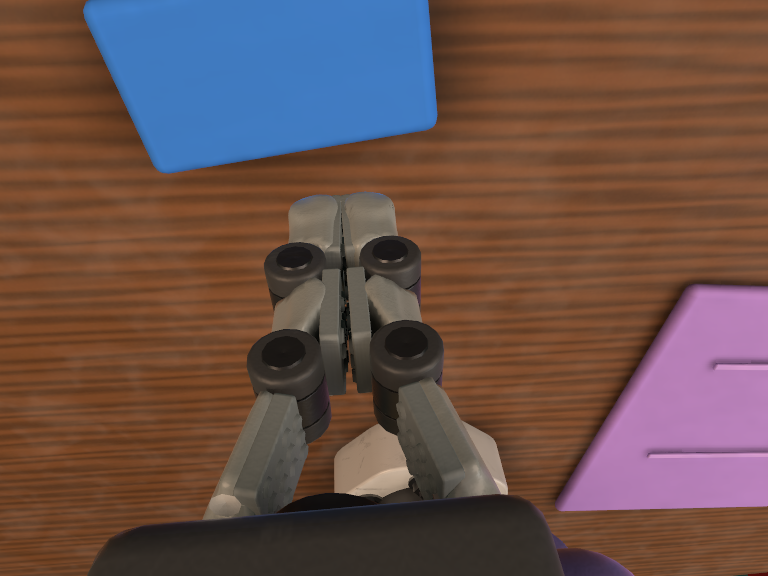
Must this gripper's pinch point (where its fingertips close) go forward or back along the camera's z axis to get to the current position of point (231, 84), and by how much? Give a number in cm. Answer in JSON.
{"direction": "forward", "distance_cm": 10.2}

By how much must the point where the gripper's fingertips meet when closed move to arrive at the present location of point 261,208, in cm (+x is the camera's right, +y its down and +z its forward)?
(-6.0, -3.7, 18.2)

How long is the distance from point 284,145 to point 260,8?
0.189ft

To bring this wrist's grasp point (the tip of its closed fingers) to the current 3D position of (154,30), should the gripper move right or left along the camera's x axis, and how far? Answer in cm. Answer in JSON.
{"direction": "left", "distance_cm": 8.0}

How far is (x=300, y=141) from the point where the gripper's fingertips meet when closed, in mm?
138

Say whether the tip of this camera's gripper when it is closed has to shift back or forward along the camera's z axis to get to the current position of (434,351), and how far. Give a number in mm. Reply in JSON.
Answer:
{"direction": "back", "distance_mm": 37}

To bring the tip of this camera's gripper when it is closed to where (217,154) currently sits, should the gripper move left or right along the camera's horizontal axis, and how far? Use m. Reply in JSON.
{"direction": "left", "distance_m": 0.067}

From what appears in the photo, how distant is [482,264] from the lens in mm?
352

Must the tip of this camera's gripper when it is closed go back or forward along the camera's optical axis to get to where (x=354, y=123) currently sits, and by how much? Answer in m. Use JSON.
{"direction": "forward", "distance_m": 0.118}

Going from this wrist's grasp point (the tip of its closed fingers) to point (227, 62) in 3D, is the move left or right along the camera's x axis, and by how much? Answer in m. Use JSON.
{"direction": "left", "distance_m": 0.055}

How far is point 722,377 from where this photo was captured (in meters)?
0.431

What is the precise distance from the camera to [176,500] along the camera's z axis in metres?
0.510

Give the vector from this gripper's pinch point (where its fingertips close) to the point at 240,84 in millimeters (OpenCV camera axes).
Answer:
(-51, -77, 102)

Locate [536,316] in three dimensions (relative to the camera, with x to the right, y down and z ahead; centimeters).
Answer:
(10.7, 2.0, 38.7)

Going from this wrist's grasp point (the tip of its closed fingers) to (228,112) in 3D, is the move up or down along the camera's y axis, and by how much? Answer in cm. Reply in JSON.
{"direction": "up", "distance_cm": 6.8}

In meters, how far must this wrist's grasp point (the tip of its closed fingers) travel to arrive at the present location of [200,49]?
0.142

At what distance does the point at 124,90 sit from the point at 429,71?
5.04 inches

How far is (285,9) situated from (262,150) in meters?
0.062

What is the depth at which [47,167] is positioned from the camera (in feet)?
0.938

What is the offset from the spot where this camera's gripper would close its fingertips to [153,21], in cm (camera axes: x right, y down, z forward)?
(-8.0, -9.5, 8.4)
